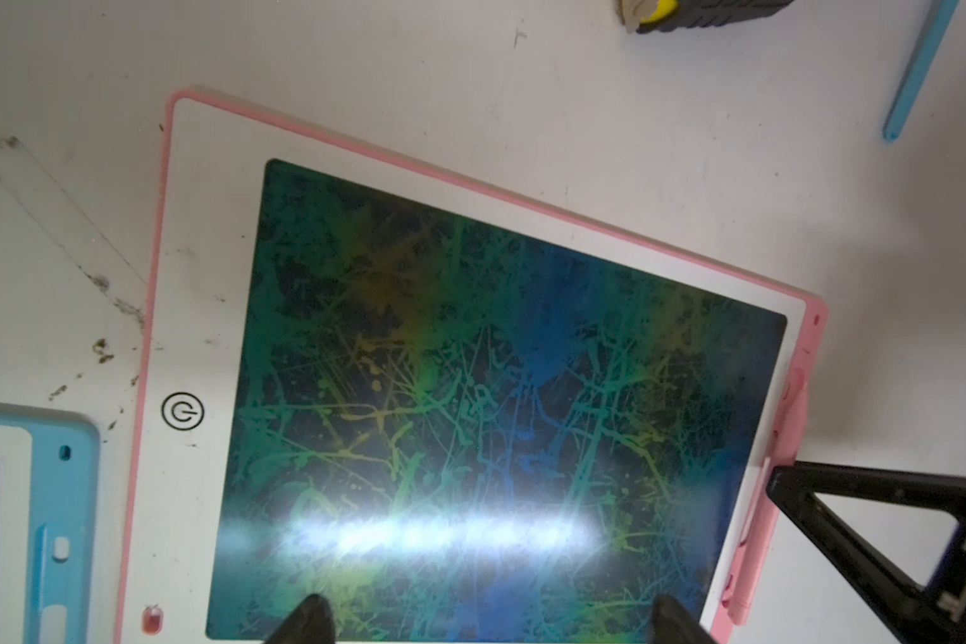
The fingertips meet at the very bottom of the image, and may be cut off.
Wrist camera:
left or right of the gripper, the blue stylus at [914, 73]?
right
Determine the vertical component, in the gripper camera image, of the blue stylus at [914, 73]'s offset from the gripper's pointing line. Answer in m. Digits only. Positive means down.
-0.119
Would the blue stylus at [914, 73] remain out ahead of the end effector after it moves 0.07 m forward? Write 1 for yes and 0 for no.
1
